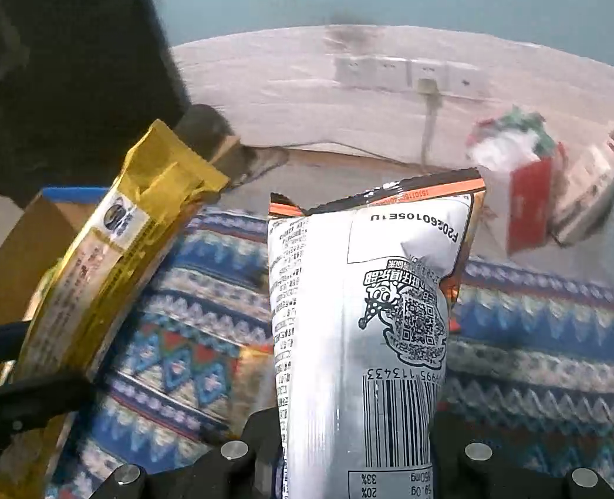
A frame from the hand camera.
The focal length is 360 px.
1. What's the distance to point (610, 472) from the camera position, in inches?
6.9 inches
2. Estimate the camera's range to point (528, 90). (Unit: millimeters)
623 millimeters
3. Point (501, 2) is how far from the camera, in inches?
20.1 inches
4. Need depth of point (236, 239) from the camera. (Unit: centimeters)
38.6 centimeters
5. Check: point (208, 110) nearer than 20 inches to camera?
nope
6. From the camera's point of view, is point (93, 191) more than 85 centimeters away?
nope
